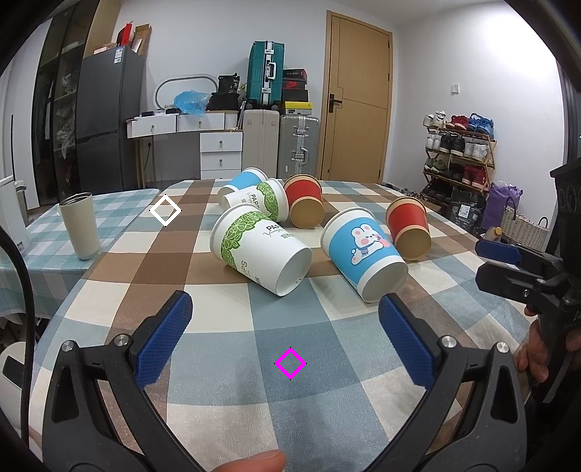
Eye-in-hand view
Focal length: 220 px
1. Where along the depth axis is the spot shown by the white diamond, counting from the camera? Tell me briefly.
Close to 42 centimetres.
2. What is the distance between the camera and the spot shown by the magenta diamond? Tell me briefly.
The camera is 16 centimetres from the spot shown by the magenta diamond.
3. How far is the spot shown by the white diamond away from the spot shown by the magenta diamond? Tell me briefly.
About 40 centimetres apart.
